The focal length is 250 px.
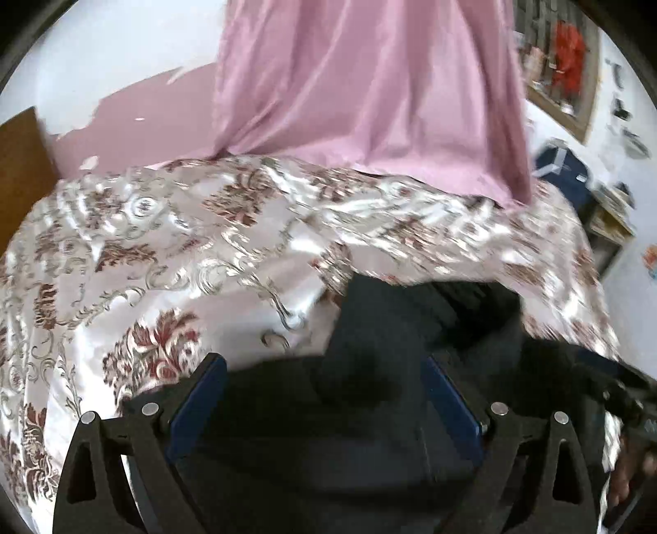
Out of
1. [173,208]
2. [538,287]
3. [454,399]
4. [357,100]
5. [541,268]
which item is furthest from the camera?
[357,100]

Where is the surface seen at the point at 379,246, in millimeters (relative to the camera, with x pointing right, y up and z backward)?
(100, 73, -444)

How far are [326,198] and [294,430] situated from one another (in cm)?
48.4

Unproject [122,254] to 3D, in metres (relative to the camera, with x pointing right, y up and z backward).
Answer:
(-0.338, 0.053, -0.323)

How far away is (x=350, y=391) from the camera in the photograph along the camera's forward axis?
0.168 metres

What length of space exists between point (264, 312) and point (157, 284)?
139mm

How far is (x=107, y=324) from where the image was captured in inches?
8.48

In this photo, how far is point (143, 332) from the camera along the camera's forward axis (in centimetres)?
21.7

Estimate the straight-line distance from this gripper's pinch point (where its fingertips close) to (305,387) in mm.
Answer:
56

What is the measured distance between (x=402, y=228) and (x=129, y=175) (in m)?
0.728

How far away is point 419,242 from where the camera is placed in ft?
1.610

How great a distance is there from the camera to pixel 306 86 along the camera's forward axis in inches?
20.80

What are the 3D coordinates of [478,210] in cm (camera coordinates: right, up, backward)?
(42.5, 20.9, -57.9)

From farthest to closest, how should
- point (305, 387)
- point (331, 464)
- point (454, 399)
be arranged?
point (305, 387) → point (331, 464) → point (454, 399)

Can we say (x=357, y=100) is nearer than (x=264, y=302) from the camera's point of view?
No

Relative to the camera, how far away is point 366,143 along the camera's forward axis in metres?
0.724

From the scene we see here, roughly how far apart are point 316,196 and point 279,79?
0.401m

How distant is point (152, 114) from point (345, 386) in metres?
0.972

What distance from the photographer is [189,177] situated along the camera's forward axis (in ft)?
1.623

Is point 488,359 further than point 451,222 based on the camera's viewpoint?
No

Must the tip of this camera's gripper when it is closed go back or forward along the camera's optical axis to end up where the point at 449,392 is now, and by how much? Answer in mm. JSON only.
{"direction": "back", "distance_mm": 47}

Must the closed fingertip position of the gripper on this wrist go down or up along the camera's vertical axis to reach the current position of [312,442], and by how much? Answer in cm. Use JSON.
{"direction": "down", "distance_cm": 6.4}

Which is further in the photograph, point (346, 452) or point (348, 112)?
point (348, 112)

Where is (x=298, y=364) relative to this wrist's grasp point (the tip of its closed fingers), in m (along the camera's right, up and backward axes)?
(-0.019, -0.024, -0.056)

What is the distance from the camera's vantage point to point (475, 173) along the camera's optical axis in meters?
0.704

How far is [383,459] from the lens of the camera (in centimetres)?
13.6

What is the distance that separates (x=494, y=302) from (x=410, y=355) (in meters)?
0.102
